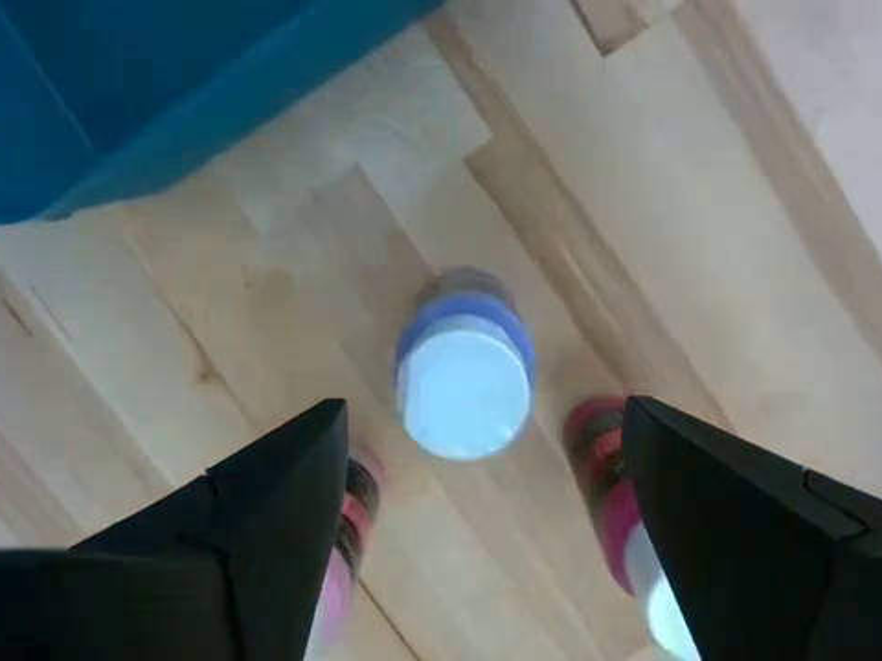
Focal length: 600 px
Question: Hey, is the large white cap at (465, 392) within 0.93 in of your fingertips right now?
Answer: yes

